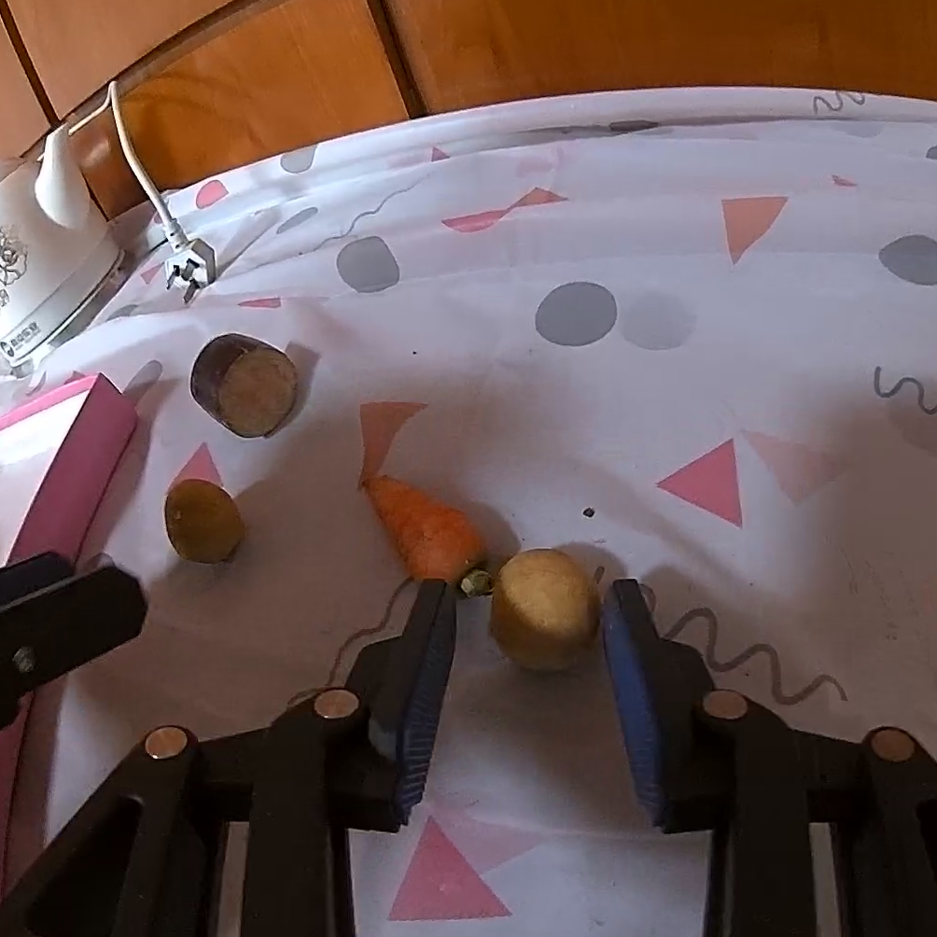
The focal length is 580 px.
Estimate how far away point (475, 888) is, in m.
0.095
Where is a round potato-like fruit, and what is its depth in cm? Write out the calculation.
Position in the image: (546, 609)
Edges: (540, 671), (548, 548)
Size in the image = sqrt((548 - 540)**2 + (671 - 548)**2) = 123 px
Physical size ~ 2.8 cm
Distance = focal length * physical size / size in the image = 580 * 2.8 / 123 = 13.2 cm
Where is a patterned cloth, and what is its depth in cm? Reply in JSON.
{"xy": [915, 444], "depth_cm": 14.3}
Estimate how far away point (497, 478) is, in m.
0.167
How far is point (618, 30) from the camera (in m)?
0.273
